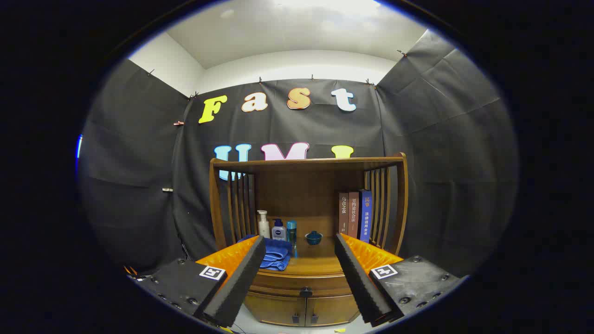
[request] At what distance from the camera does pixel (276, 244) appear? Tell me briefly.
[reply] Around 47.9 cm.
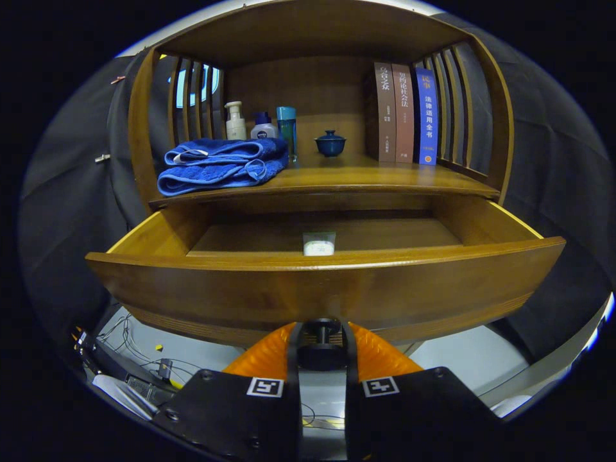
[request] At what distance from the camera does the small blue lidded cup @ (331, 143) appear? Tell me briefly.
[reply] Around 40.7 cm.
